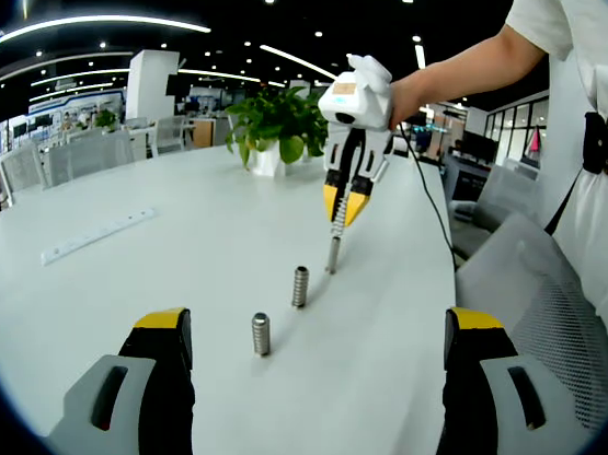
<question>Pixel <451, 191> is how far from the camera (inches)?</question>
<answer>The distance from the camera to pixel <451, 191> is 89.8 in.</answer>
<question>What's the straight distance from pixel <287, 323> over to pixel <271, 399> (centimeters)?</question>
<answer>The direct distance between pixel <287, 323> and pixel <271, 399> works out to 9.7 cm.</answer>
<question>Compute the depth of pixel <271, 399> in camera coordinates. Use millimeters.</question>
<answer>The distance from the camera to pixel <271, 399> is 163 mm.</answer>
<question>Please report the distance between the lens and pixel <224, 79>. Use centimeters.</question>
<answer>From where the picture was taken, pixel <224, 79> is about 536.8 cm away.</answer>
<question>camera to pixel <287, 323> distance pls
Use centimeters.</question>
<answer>Along the camera's viewing axis, pixel <287, 323> is 24.9 cm out.</answer>
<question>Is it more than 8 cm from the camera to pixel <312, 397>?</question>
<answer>Yes.</answer>
